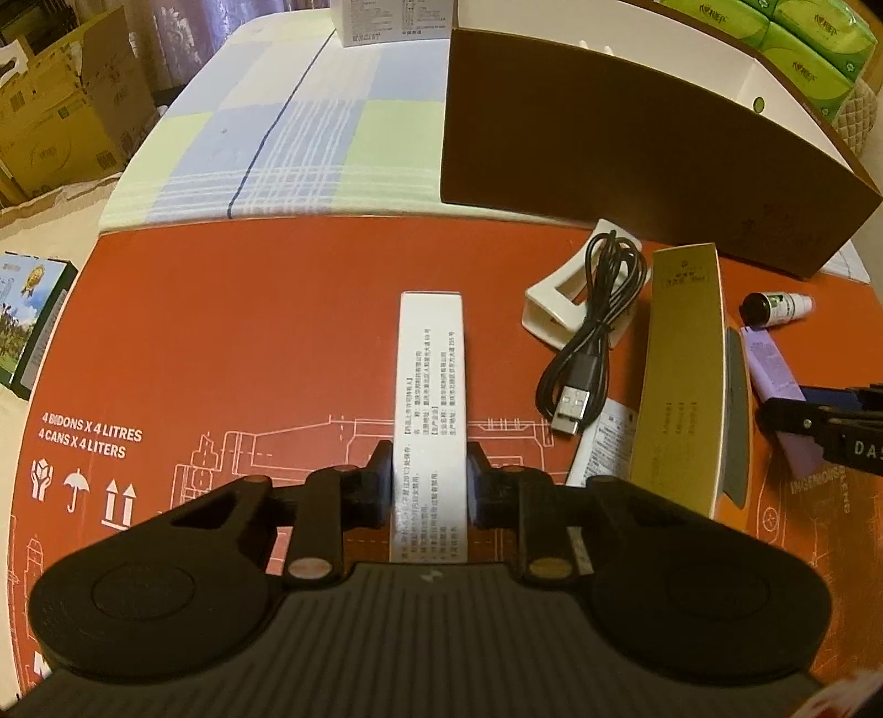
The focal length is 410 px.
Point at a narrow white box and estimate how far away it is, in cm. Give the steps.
Pixel: (429, 398)
Edges: (394, 427), (466, 428)
Apparent size = sqrt((466 - 394)**2 + (428 - 427)**2) = 72 px
Physical size ~ 2.5 cm
Depth = focal length * physical size / apparent size = 410 * 2.5 / 72 = 14.2 cm
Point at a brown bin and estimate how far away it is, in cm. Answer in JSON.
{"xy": [635, 149], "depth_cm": 19.0}
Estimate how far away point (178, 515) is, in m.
0.071
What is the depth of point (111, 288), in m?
0.217
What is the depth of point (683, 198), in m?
0.215
